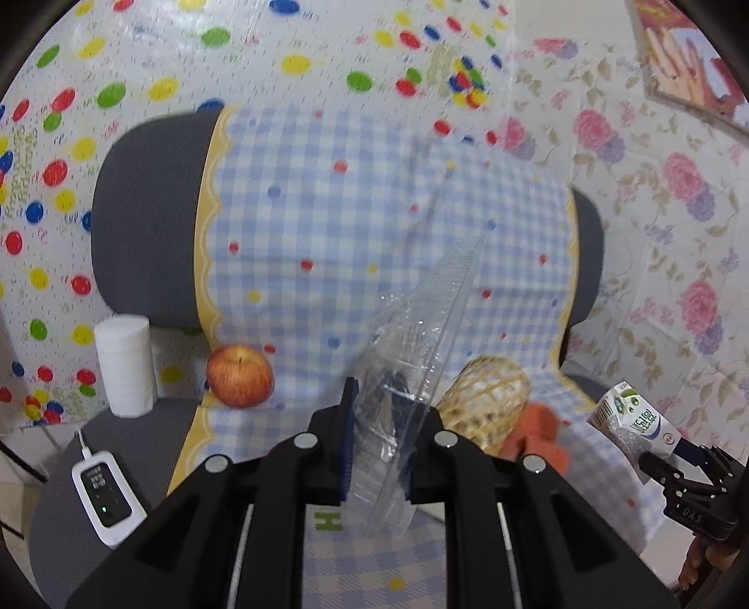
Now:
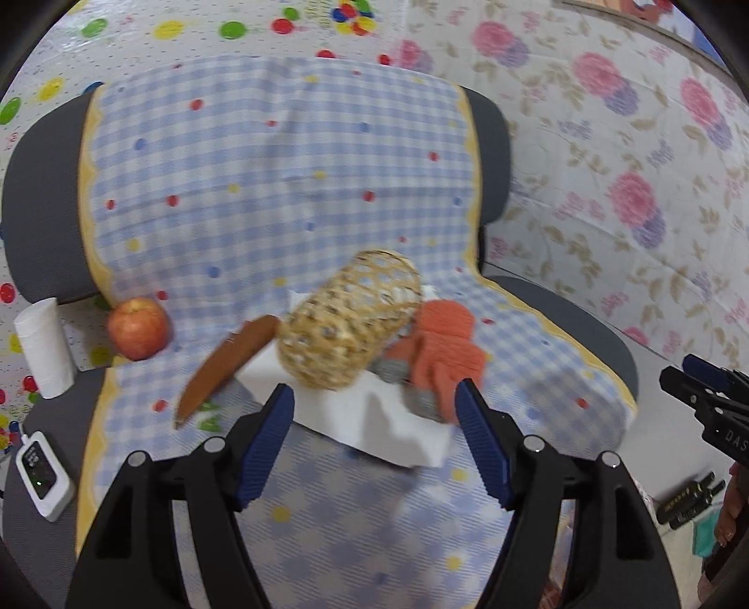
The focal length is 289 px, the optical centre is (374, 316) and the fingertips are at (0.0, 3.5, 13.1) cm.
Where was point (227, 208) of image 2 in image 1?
[362, 287]
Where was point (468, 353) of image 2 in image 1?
[556, 456]
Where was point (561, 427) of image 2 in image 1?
[612, 522]
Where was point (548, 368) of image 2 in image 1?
[610, 471]
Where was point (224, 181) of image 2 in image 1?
[363, 258]
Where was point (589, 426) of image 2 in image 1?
[633, 522]
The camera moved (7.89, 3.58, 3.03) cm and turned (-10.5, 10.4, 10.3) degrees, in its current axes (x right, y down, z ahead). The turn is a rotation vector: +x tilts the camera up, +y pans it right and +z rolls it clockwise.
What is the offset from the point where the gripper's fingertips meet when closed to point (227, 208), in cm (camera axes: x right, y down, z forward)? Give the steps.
In image 1: (362, 287)
Lens distortion: too large to triangulate
Depth by eye ≈ 26.9 cm
Right of the camera ≈ -15.9 cm
Down from the camera ≈ -11.7 cm
Offset = (right, down, depth) - fingertips = (-15.9, -11.7, 26.9) - (0.0, 3.5, 13.1) = (-15.9, -15.2, 13.8) cm
Between the fingers? no
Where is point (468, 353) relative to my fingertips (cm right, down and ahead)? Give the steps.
In image 1: (556, 456)
Lens distortion: too large to triangulate
Depth by eye ≈ 24.8 cm
Right of the camera ≈ 8.5 cm
Down from the camera ≈ 3.3 cm
Offset = (right, down, depth) - fingertips = (8.5, 3.3, 24.8) - (0.0, 3.5, 13.1) = (8.5, -0.2, 11.7) cm
Between the fingers? no
